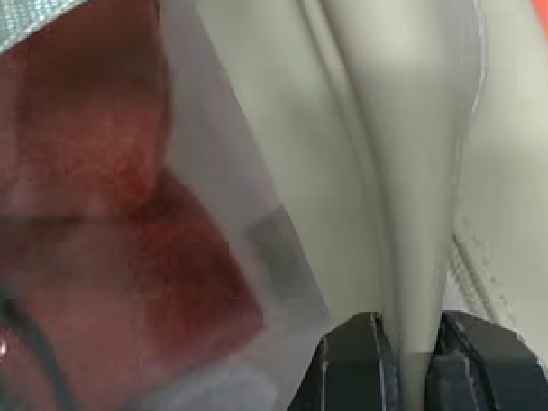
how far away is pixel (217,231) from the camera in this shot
approx. 0.182 m

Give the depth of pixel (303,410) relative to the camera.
approx. 0.071 m

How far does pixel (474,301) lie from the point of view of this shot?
approx. 0.125 m

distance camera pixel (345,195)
approx. 0.096 m

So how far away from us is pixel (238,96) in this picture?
approx. 0.104 m

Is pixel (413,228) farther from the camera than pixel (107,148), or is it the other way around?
pixel (107,148)

